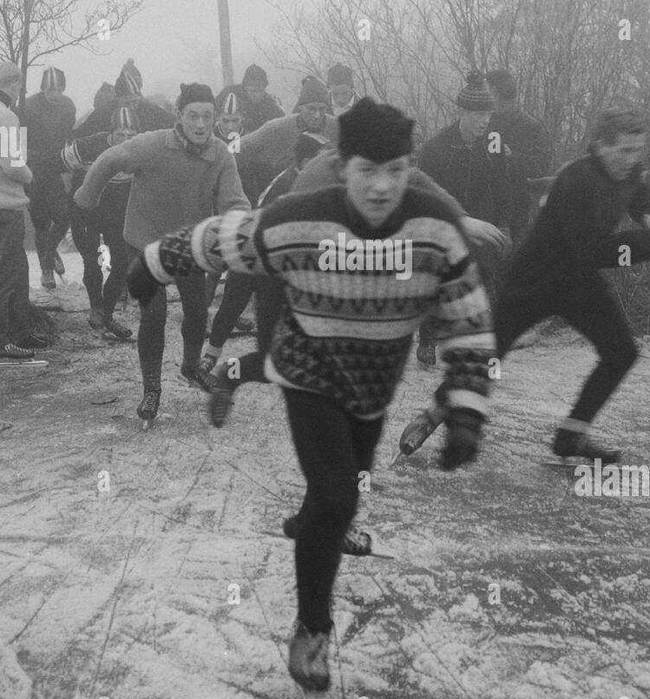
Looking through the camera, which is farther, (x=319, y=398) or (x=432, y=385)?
(x=432, y=385)

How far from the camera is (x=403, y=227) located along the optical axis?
10.00 feet

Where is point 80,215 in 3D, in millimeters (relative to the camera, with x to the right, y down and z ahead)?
(-2117, -1161, 8934)

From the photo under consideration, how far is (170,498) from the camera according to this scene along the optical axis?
489 cm

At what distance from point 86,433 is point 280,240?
3.38 metres

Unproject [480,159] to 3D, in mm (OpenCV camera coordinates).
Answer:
(1092, -1335, 7118)

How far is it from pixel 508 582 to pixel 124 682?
4.71 feet

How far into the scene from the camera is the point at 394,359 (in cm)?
314

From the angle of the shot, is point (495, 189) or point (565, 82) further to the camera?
point (565, 82)

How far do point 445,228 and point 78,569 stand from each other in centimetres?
206

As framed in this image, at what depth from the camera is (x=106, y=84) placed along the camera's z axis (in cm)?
999

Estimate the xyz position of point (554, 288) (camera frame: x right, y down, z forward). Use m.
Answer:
(1.10, -0.29, 4.89)

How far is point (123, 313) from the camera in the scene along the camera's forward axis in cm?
951

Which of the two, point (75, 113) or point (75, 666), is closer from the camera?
point (75, 666)

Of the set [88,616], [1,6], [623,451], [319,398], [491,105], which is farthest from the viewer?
[1,6]

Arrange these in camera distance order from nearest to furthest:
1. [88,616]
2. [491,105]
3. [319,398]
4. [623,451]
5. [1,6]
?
[319,398] → [88,616] → [623,451] → [491,105] → [1,6]

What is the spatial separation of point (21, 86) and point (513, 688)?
6.68 meters

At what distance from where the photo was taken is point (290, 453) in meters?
5.57

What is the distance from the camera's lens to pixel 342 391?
3.06m

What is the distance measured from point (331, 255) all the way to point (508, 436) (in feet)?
10.2

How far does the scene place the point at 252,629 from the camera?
3.52 metres

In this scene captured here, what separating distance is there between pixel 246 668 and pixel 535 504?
187 centimetres

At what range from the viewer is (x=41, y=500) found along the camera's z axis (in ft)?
16.2
